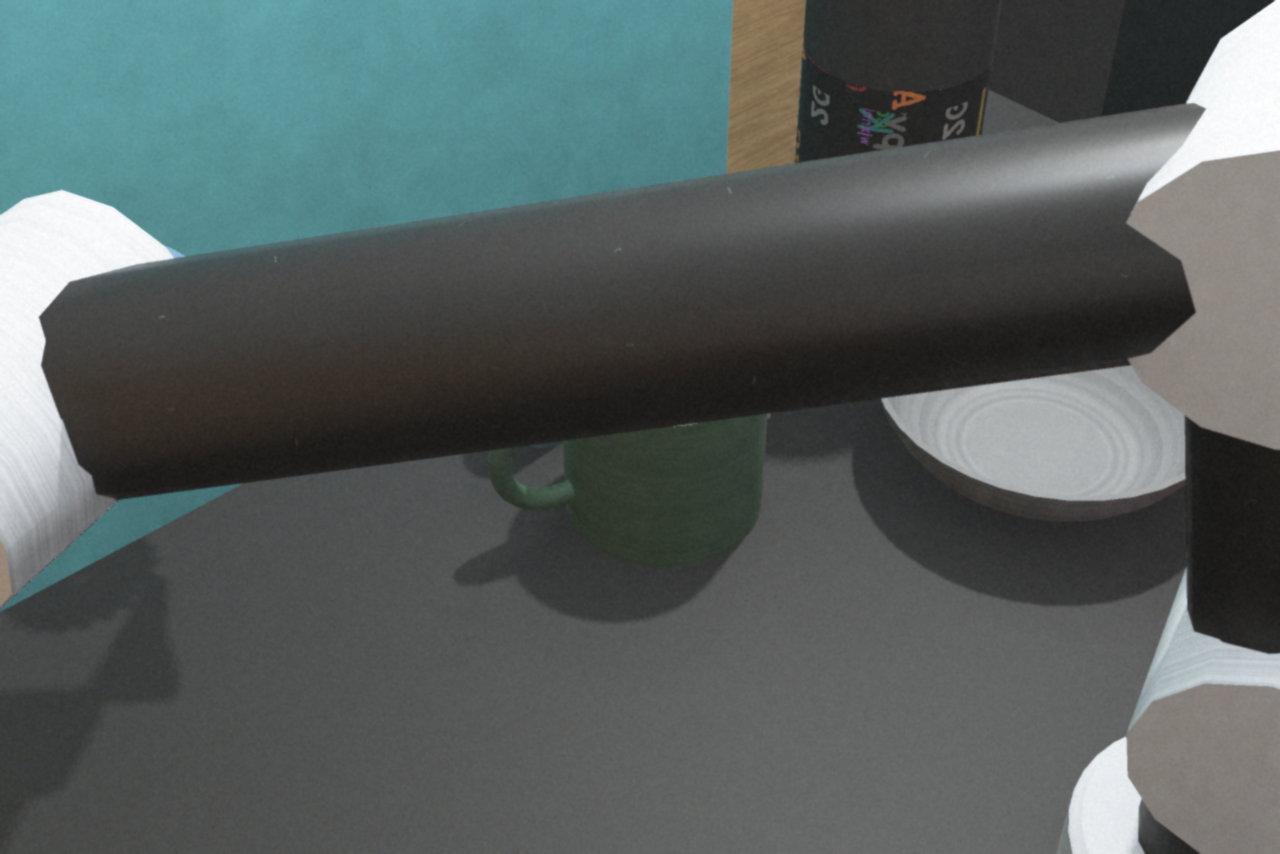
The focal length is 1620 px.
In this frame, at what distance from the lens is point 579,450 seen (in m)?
0.693

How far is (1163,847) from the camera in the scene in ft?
1.788

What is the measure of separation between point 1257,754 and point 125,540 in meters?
0.774

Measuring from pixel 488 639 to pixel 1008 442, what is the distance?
0.267 meters

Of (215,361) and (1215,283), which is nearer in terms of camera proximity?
(1215,283)

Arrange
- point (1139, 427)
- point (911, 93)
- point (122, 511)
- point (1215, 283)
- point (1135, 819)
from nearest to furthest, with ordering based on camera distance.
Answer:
point (1215, 283) → point (1135, 819) → point (911, 93) → point (1139, 427) → point (122, 511)

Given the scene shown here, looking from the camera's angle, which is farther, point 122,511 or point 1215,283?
point 122,511

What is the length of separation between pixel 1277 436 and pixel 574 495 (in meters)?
0.366

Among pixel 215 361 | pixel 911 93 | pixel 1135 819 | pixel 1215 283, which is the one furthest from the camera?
pixel 911 93

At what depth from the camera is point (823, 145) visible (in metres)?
0.755

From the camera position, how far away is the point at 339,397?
0.417m

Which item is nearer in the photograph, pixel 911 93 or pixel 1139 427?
pixel 911 93

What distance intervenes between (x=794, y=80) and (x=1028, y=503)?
1525 millimetres

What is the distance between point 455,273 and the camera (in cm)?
41.2

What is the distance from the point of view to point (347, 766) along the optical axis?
24.89 inches

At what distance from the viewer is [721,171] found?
4.212 ft

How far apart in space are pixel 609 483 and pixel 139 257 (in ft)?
0.911

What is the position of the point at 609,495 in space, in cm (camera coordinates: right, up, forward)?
(-1.3, -2.9, 69.4)

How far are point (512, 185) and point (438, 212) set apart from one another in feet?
0.209

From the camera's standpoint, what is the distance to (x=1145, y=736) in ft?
1.600

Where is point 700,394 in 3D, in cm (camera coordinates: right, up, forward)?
(1.5, 0.8, 41.4)

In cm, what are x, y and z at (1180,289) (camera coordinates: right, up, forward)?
(13.1, 3.3, 39.1)

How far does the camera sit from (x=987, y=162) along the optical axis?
0.401m
